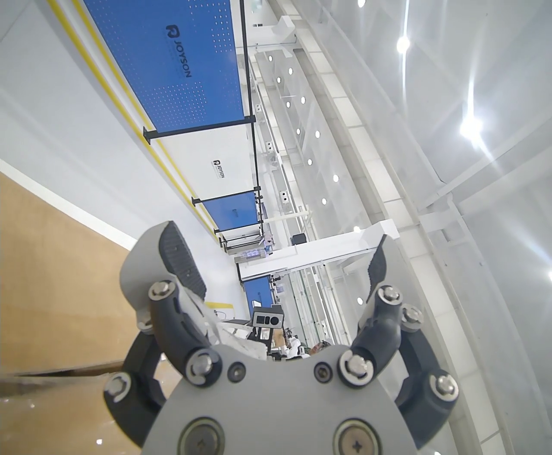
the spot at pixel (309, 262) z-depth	582.7 centimeters
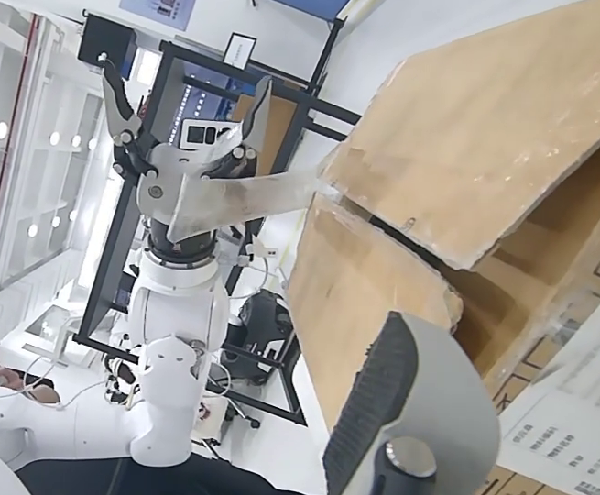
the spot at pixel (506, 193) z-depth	19.3 centimeters
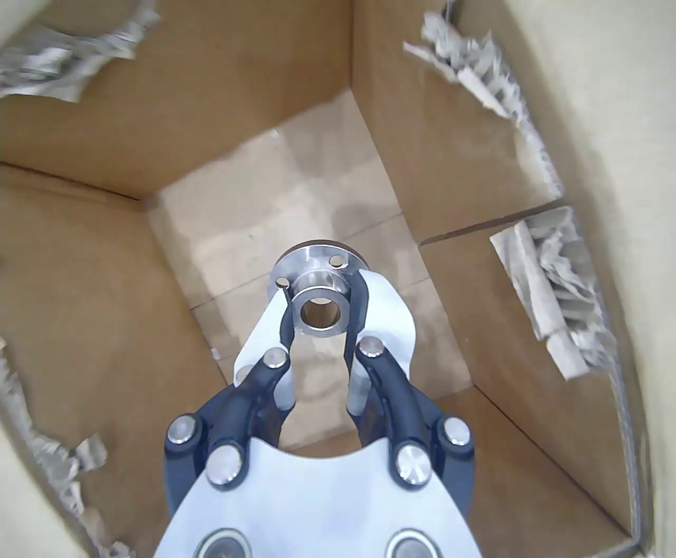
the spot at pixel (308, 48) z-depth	15.2 centimeters
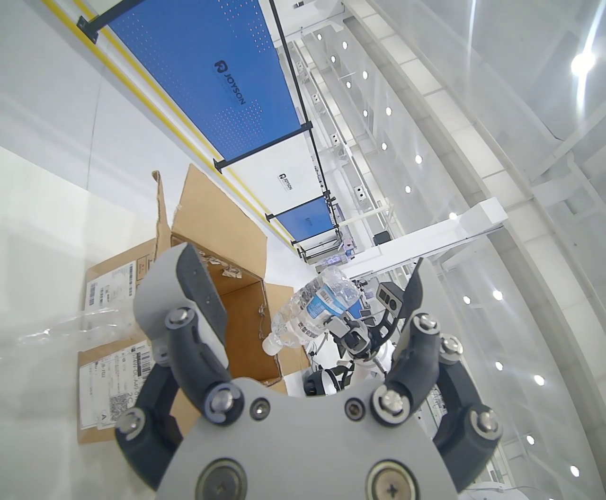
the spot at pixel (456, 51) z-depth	460.5 centimeters
